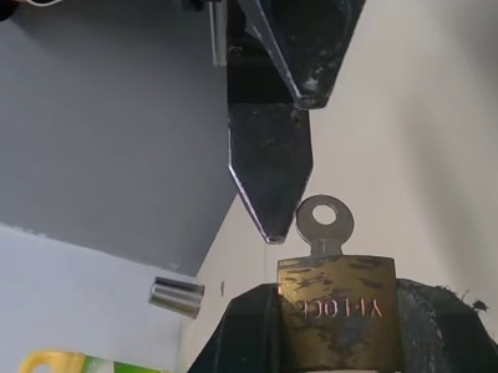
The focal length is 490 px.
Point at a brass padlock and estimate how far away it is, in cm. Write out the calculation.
Pixel: (339, 307)
Opposite edges: (286, 339), (399, 336)
Size in the image = √((399 - 286)² + (339 - 336)²) = 113 px
Physical size ≈ 2.0 cm
Depth = focal length · physical size / size in the image = 490 · 2.0 / 113 = 8.7 cm
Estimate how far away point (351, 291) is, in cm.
9.1
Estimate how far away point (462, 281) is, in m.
0.195
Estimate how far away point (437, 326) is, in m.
0.074
